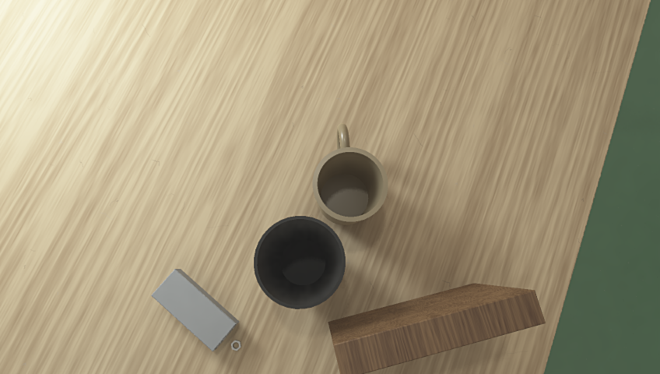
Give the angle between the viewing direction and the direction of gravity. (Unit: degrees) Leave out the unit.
11
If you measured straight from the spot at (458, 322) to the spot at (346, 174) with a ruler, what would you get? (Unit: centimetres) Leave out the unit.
21
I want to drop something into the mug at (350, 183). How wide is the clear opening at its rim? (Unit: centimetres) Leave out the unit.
6
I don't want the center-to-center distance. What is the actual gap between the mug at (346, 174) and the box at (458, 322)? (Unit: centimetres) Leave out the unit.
9
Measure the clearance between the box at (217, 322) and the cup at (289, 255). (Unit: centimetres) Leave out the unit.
6
